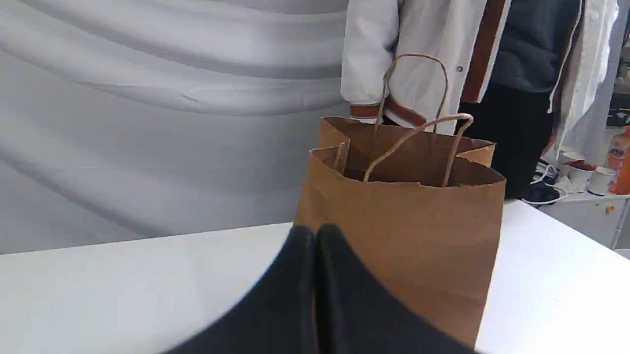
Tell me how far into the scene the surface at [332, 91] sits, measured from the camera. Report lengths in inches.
51.7 in

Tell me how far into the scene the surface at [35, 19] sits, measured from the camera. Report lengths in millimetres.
980 mm

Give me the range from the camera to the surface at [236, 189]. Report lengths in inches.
53.2 in

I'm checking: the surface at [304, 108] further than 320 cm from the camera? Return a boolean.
False

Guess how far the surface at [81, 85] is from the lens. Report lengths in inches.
42.1 in

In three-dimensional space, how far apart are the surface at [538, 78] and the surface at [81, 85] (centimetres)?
103.9 cm

